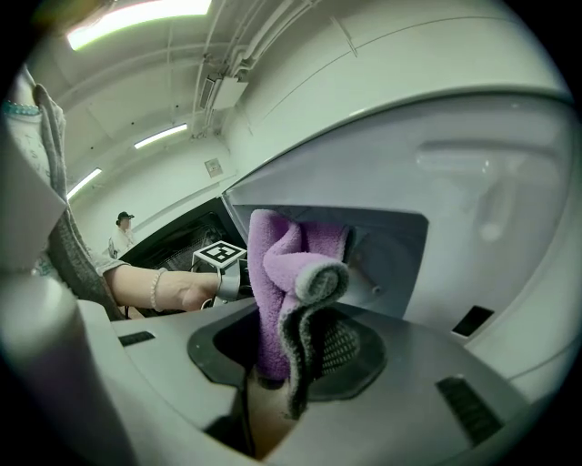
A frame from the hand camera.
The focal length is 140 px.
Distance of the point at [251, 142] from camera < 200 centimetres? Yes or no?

No

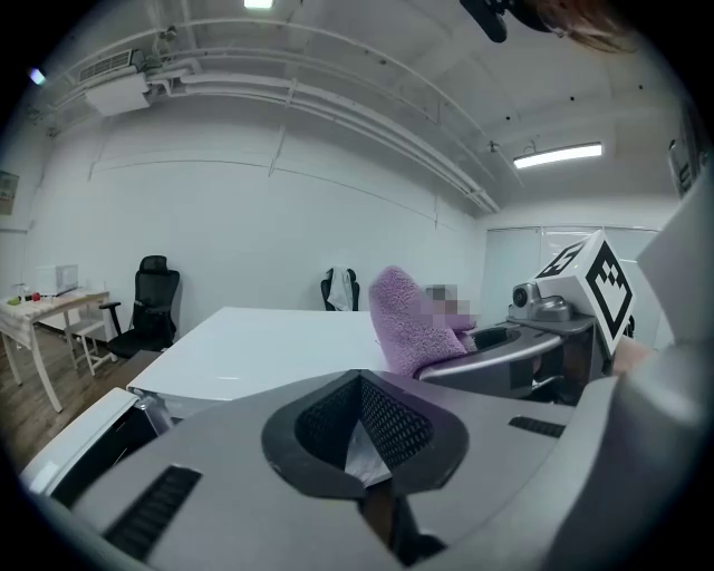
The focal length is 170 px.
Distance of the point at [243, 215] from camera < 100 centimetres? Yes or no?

No

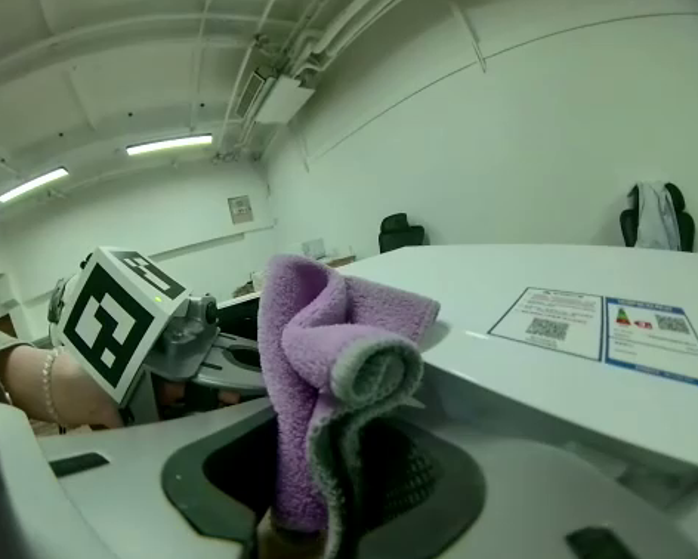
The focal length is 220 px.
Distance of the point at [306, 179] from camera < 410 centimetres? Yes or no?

Yes

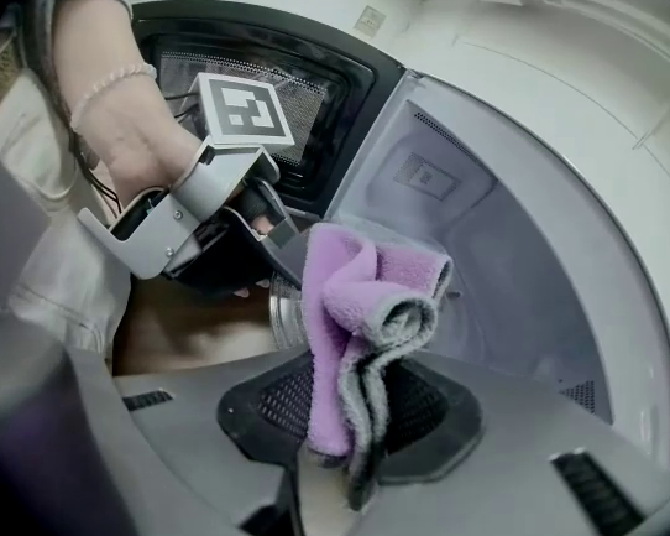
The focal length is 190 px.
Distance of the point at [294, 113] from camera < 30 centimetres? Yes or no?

Yes

